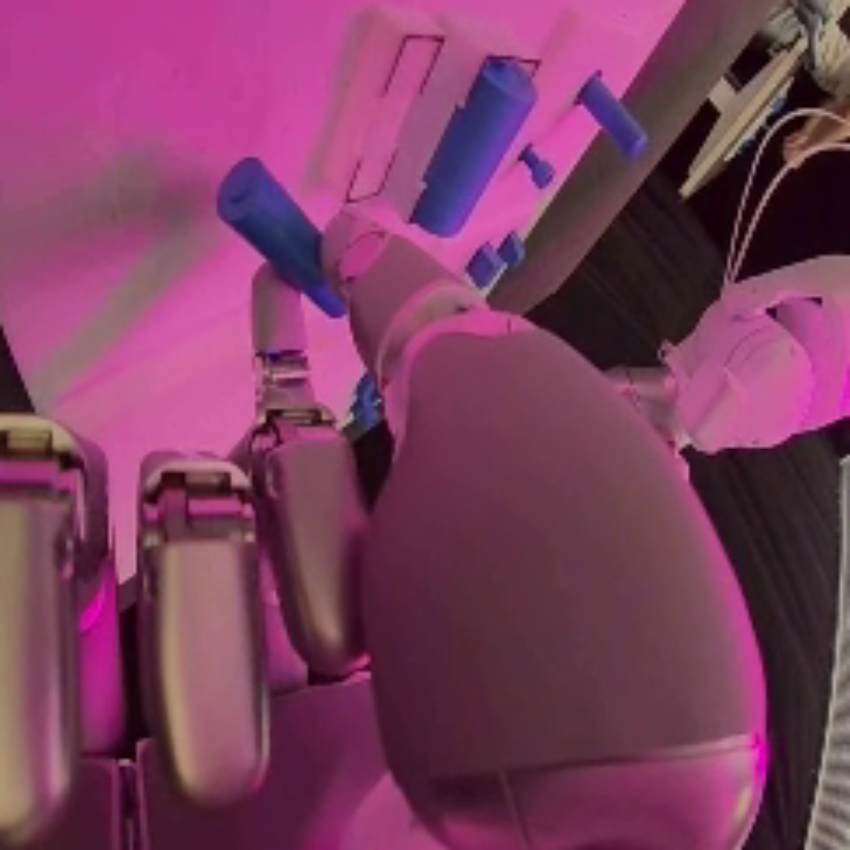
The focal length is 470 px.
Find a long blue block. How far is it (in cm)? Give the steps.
Position in the image: (477, 145)
Opposite edges: (427, 228), (521, 60)
Apparent span = √((521 - 427)² + (228 - 60)²) = 193 px
Physical span ≈ 6.5 cm
Distance from the camera = focal length · physical span / apparent span = 470 · 6.5 / 193 = 15.8 cm
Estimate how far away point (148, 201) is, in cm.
11.7
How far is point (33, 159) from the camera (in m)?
0.08
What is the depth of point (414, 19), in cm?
12.6
